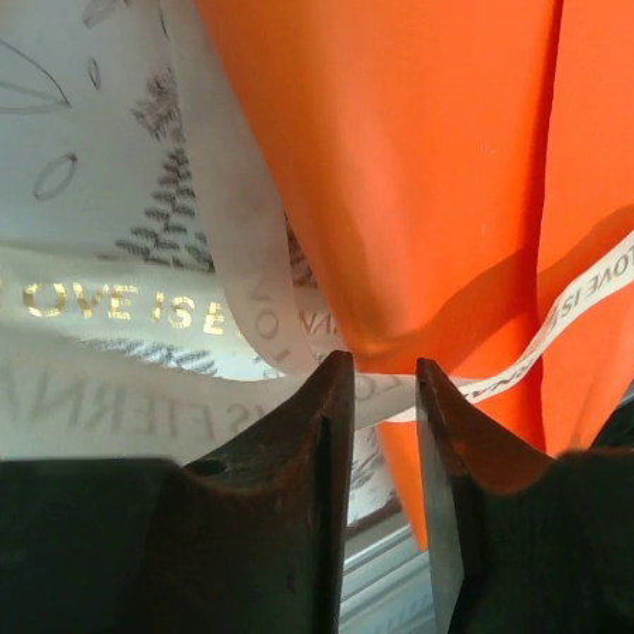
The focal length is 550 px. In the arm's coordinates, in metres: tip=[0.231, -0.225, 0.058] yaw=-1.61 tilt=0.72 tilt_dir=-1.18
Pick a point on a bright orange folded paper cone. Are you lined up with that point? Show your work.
Bright orange folded paper cone: pixel (413, 153)
Where the gripper would land if lowered vertically: (346, 335)
Error right in the picture ≈ 0.023 m
Error up in the picture ≈ 0.048 m
Picture right, in the arm's axes = (cos(yaw), sin(yaw)) = (cos(-1.61), sin(-1.61)) = (-0.039, -0.999)
Picture up, in the arm's axes = (-sin(yaw), cos(yaw)) = (0.999, -0.039)
Move = error right × picture right + error up × picture up = 0.023 × (-0.039, -0.999) + 0.048 × (0.999, -0.039) = (0.047, -0.025) m
Goal = tip + move = (0.231, -0.225) + (0.047, -0.025) = (0.278, -0.250) m
Distance to move = √(0.047² + (-0.025)²) = 0.053 m
Lined up (within 0.02 m)? 0.053 ≥ 0.02, so no
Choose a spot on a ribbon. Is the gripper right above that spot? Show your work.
Ribbon: pixel (597, 273)
Where the gripper would land if lowered vertically: (346, 335)
Error right in the picture ≈ 0.109 m
Error up in the picture ≈ -0.015 m (as if seen from straight overhead; perspective puts the point's pixel above the landing spot)
Picture right, in the arm's axes = (cos(yaw), sin(yaw)) = (cos(-1.61), sin(-1.61)) = (-0.039, -0.999)
Picture up, in the arm's axes = (-sin(yaw), cos(yaw)) = (0.999, -0.039)
Move = error right × picture right + error up × picture up = 0.109 × (-0.039, -0.999) + (-0.015) × (0.999, -0.039) = (-0.019, -0.108) m
Goal = tip + move = (0.231, -0.225) + (-0.019, -0.108) = (0.212, -0.333) m
Distance to move = √((-0.019)² + (-0.108)²) = 0.110 m
Lined up (within 0.02 m)? 0.110 ≥ 0.02, so no
